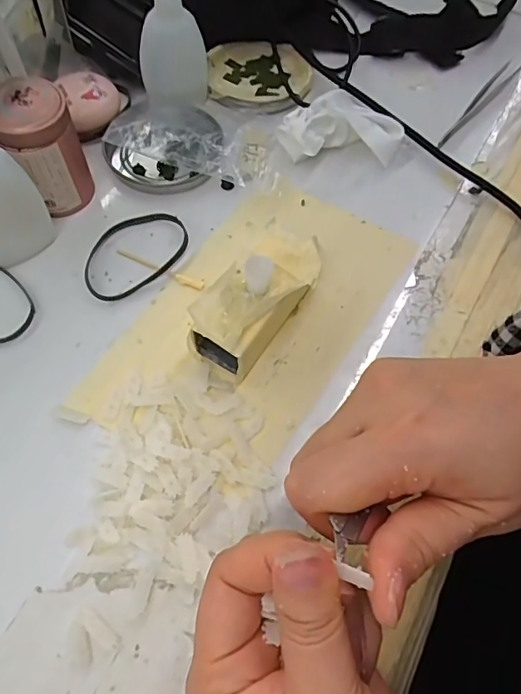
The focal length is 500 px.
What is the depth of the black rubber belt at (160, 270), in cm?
30.4
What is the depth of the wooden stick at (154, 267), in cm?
30.0
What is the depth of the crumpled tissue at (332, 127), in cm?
34.7
